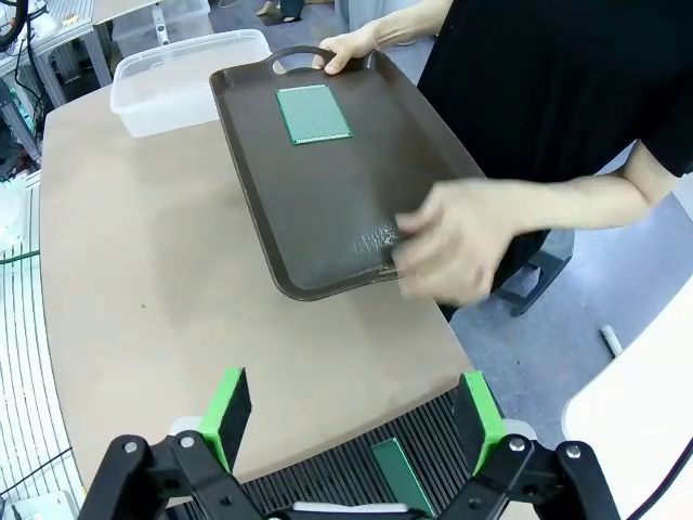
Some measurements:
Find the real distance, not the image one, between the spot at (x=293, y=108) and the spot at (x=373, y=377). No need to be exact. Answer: 15in
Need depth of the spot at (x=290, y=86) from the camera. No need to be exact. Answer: 21in
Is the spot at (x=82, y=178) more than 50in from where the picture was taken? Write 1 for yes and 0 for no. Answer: 0
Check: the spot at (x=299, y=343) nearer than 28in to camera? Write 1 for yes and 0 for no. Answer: 1
